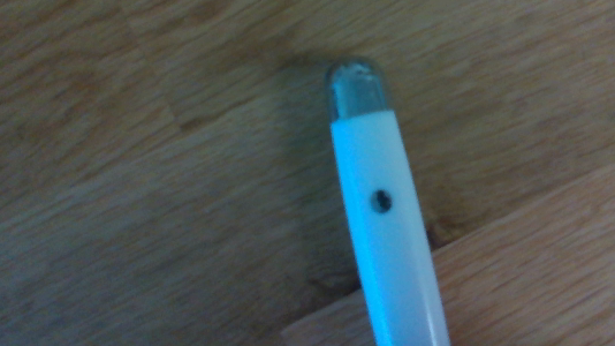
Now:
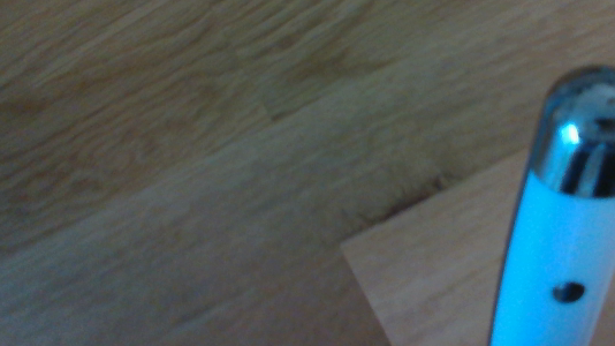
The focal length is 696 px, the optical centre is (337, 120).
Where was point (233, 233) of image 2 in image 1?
[114, 304]
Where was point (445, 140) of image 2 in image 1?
[440, 164]
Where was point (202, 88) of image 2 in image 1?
[72, 78]
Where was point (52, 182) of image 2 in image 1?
out of view
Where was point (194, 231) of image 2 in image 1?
[52, 300]
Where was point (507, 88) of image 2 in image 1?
[532, 89]
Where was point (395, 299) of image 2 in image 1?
out of view
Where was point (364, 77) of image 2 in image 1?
[322, 69]
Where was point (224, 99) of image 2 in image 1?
[106, 97]
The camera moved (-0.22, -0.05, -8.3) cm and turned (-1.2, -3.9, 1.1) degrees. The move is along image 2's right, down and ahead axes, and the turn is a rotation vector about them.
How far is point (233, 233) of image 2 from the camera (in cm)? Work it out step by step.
Same point in image 1: (114, 304)
Lens distortion: small
With the camera's turn undone = (114, 304) rotated by (1.2, 3.9, -1.1) degrees = (170, 289)
Parallax in x = 170 - 233 = -63 px
Pixels from centre = 170 - 337 = -167 px
Depth = (focal length × move right - pixels from centre × move ahead) / parallax = (696 × (-0.22) - (-167) × (-8.3)) / (-63) = (-153.12 - 1386.1) / (-63) = -1539.22 / (-63) = 24.4 cm
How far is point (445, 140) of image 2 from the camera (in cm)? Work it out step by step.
Same point in image 1: (440, 164)
Lens distortion: small
With the camera's turn undone = (440, 164) rotated by (1.2, 3.9, -1.1) degrees = (490, 147)
Parallax in x = 490 - 445 = 45 px
Pixels from centre = 490 - 337 = 153 px
Depth = (focal length × move right - pixels from centre × move ahead) / parallax = (696 × (-0.22) - 153 × (-8.3)) / 45 = (-153.12 - (-1269.9)) / 45 = 1116.78 / 45 = 24.8 cm
